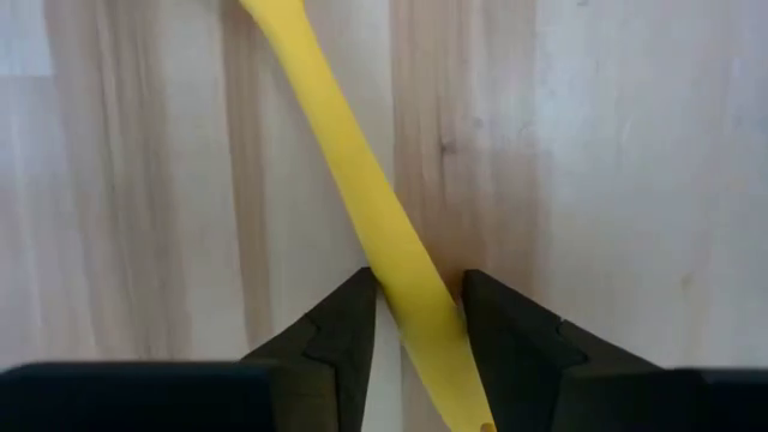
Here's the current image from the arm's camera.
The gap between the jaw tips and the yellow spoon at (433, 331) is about 1.8 cm.
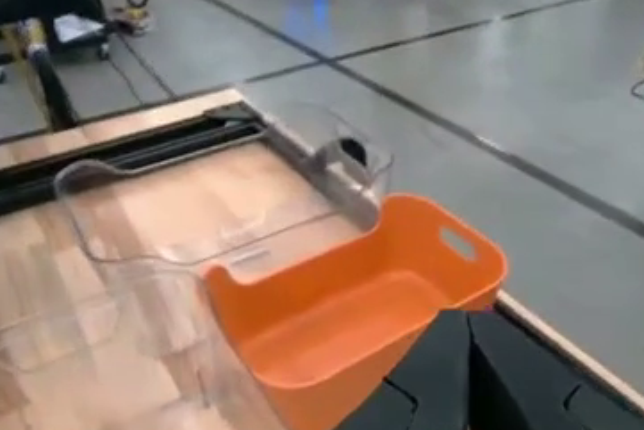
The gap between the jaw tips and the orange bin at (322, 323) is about 39.2 cm.
